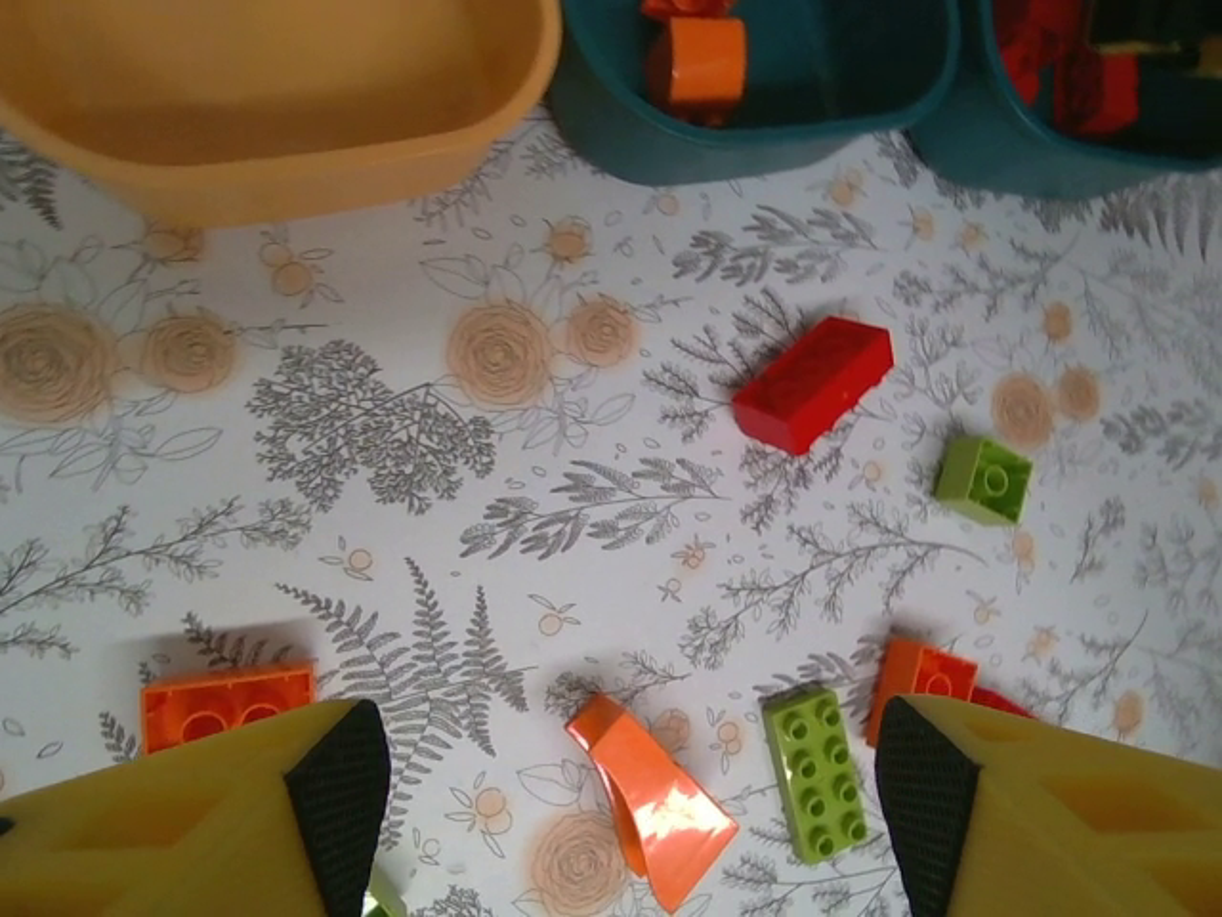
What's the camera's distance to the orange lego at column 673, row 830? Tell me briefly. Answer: The orange lego at column 673, row 830 sits about 257 mm away.
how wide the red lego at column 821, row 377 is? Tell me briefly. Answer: I'd say 36 mm.
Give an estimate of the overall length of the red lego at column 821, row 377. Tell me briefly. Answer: Maybe 66 mm.
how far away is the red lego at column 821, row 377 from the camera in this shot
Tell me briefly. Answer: The camera is 293 mm from the red lego at column 821, row 377.
